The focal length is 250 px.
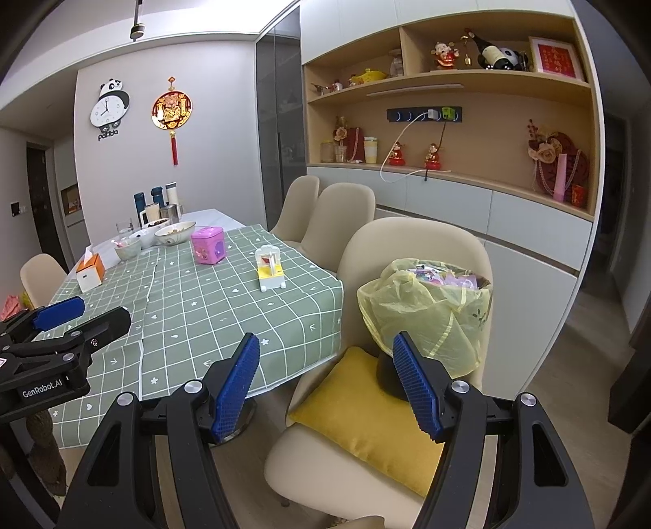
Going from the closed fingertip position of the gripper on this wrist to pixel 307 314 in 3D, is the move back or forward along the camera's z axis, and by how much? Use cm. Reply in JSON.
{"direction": "forward", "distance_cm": 32.1}

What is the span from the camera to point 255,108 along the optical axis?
198.2 cm

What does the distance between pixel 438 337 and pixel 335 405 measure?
289 mm

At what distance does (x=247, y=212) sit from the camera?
2380mm

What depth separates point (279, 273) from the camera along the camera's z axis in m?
0.537

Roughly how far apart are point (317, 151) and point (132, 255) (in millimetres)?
1353

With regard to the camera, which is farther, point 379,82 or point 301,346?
point 379,82

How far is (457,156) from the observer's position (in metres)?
1.050

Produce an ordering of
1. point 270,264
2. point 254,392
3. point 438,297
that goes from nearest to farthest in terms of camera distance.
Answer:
point 254,392
point 438,297
point 270,264

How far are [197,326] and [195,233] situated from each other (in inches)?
12.52

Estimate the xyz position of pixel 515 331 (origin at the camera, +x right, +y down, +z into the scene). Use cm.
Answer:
(76.6, 24.0, 79.3)

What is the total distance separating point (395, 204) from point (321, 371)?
858mm

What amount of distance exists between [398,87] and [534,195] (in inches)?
33.36

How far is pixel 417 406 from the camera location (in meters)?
0.082

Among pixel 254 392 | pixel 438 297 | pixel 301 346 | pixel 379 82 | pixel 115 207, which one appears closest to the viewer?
pixel 254 392

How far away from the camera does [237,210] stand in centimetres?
230.9

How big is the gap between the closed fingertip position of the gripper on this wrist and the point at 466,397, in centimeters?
7.6

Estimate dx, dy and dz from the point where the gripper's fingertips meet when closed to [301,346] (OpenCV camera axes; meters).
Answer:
(-0.045, 0.090, 0.291)

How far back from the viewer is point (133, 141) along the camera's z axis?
1.440 metres

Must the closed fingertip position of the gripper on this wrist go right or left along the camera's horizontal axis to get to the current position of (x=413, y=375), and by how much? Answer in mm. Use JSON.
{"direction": "right", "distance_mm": 34}

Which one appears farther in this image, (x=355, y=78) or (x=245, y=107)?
(x=245, y=107)

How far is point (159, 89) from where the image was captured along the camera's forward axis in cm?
136.4

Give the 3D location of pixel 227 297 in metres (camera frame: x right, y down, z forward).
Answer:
(-0.212, 0.052, 0.505)

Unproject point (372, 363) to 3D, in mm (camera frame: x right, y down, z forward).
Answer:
(112, 226, 596)

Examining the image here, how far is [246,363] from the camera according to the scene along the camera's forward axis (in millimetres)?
101

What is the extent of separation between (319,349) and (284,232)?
1348 mm

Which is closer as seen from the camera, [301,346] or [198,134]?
[301,346]
